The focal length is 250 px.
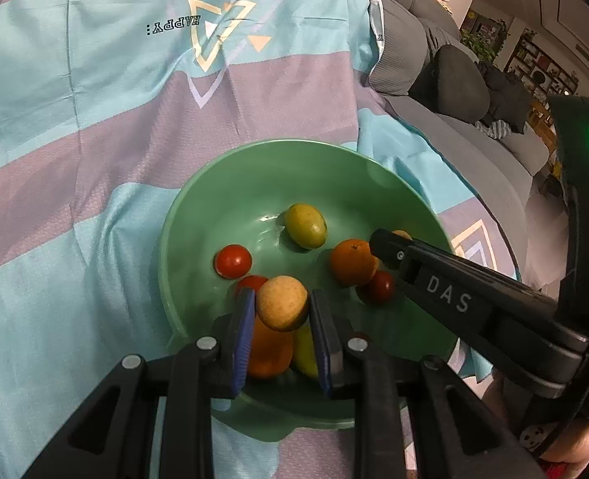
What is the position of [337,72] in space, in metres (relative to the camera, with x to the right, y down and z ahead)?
(0.069, -0.258, 0.327)

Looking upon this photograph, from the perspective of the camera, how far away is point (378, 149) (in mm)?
361

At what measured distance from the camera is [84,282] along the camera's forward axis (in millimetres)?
159

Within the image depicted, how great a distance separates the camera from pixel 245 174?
0.623 ft

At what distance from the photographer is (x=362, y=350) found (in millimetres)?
75

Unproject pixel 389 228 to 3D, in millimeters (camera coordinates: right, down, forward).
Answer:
(90, -10, 226)

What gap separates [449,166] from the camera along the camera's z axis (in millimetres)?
422

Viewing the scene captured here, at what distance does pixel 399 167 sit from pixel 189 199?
30.5 cm

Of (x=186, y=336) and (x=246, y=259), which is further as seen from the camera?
(x=246, y=259)

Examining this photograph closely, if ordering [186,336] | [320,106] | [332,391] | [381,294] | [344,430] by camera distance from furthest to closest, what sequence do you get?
[320,106] > [381,294] > [344,430] > [186,336] > [332,391]

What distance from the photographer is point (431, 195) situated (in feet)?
1.08

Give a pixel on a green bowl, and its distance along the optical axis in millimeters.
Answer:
[210,195], 169 millimeters

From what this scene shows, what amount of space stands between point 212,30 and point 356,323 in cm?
41.5

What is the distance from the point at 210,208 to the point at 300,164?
0.283ft

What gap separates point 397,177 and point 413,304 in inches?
4.34

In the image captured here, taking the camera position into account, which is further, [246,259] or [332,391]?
[246,259]

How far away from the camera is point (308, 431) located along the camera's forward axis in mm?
146

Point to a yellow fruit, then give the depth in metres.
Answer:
[304,351], 0.154 metres

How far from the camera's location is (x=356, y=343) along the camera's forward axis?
0.259 feet
